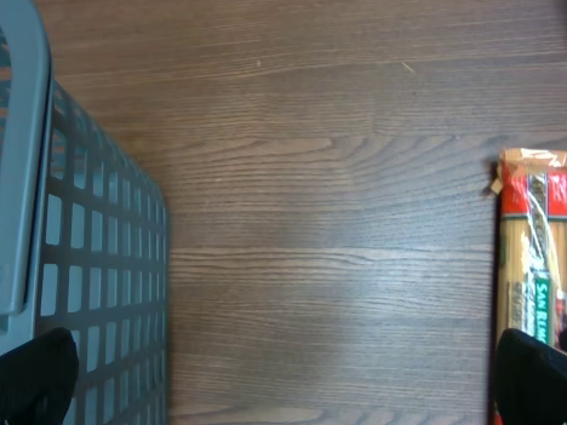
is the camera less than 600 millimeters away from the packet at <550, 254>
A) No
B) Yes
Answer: B
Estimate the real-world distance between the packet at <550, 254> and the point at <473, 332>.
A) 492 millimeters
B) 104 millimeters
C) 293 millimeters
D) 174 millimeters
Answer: B
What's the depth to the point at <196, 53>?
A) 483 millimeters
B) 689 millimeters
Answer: A
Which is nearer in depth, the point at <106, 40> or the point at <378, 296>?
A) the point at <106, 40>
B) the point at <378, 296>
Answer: B
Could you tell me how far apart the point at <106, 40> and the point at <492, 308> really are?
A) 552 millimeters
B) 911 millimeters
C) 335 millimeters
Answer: A
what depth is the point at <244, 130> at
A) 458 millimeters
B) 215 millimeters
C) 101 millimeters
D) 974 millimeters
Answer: A
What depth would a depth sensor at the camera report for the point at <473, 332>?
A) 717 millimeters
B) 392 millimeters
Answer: B
